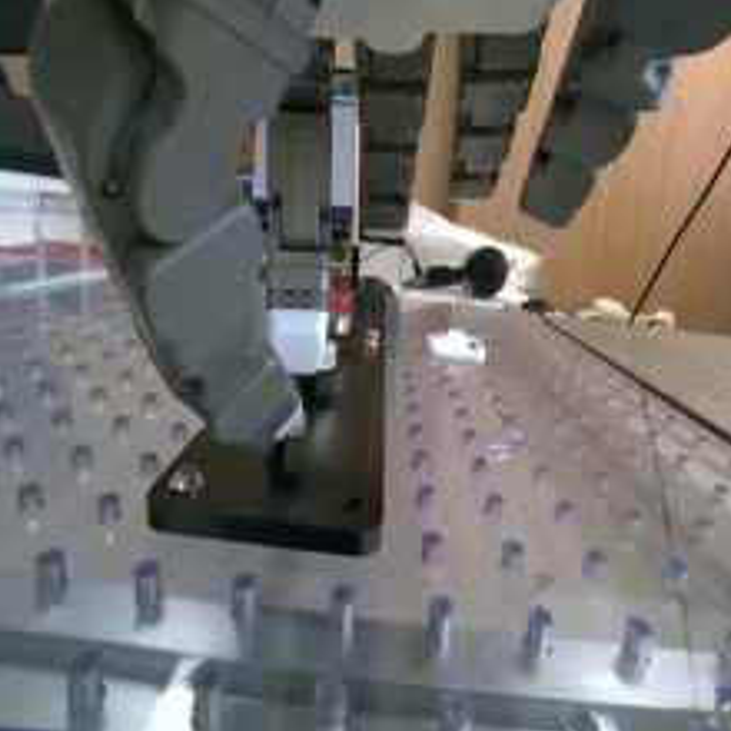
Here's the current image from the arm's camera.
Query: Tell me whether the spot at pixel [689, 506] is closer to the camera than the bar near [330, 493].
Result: no
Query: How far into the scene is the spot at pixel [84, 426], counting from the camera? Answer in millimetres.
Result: about 183 millimetres
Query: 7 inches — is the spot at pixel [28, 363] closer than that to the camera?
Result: no
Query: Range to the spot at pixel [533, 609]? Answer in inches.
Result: about 4 inches
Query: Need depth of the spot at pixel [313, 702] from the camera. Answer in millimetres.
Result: about 90 millimetres
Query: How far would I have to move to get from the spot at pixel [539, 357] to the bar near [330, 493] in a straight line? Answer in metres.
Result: about 0.26 metres
